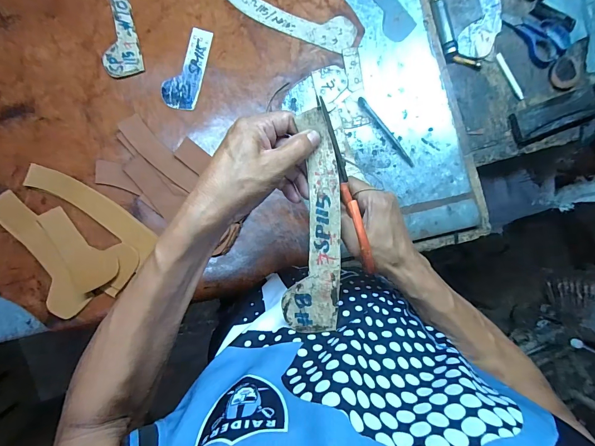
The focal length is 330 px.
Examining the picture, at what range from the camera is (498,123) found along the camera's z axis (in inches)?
21.99

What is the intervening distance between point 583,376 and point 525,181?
102.1 centimetres

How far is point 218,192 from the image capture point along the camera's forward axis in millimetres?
261

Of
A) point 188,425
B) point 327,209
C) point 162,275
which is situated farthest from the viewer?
point 327,209

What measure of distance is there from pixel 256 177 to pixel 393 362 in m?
0.189

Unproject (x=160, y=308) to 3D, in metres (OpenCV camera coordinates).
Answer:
(-0.117, 0.073, 0.277)

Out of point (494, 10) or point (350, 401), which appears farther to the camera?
point (494, 10)

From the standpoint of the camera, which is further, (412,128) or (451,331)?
(412,128)

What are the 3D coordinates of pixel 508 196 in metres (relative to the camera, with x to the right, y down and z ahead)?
(0.668, -0.083, 1.038)

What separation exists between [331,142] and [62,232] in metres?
0.398

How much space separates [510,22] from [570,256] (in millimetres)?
1315

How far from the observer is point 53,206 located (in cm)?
46.7

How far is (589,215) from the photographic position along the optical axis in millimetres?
1408

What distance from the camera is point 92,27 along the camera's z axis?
48.7 cm

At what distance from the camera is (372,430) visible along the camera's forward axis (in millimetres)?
201

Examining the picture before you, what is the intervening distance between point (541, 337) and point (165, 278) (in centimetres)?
163.7

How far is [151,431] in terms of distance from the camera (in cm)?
23.2

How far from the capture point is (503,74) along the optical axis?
0.561 meters

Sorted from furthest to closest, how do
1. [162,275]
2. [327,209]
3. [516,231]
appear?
[516,231]
[327,209]
[162,275]

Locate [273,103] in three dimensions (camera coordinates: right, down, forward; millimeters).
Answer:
(-36, -180, 502)

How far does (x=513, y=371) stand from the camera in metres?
0.330

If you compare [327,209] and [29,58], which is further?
[29,58]

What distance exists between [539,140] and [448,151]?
190mm
